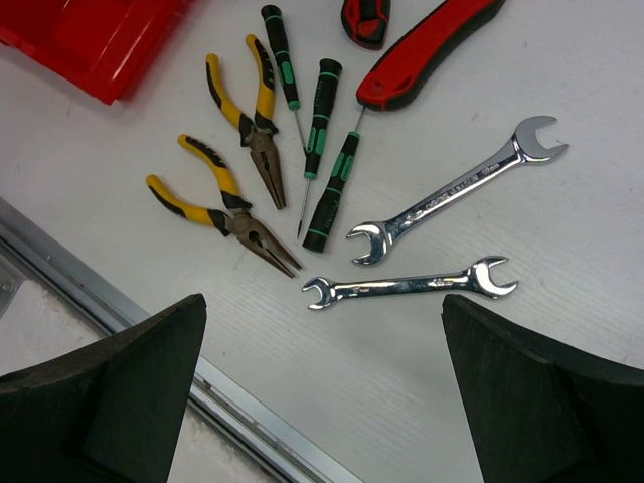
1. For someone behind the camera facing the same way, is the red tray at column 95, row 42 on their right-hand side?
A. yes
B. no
B. no
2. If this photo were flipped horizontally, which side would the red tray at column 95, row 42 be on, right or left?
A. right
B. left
A. right
